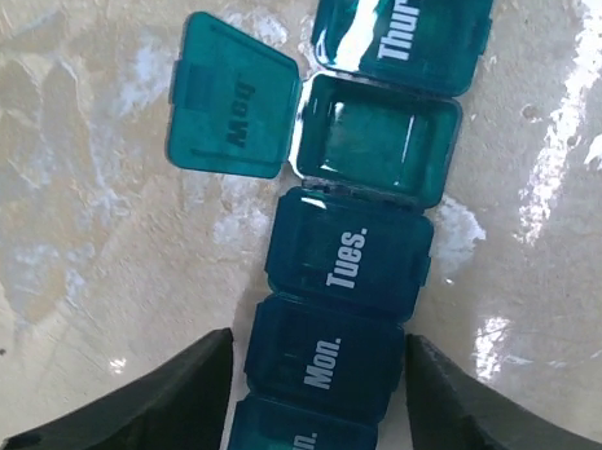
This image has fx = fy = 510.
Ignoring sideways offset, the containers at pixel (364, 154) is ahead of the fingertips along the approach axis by 24 millimeters.
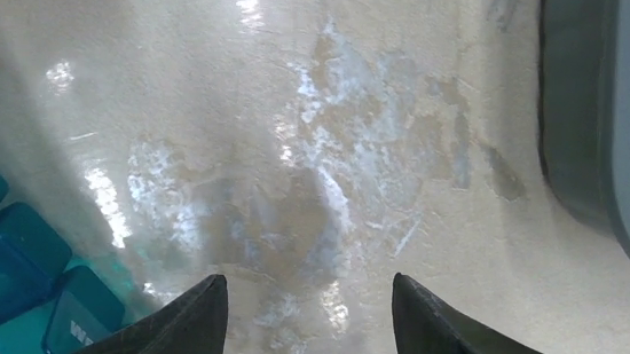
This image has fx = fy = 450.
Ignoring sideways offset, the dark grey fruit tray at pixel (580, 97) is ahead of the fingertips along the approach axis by 58 millimeters.
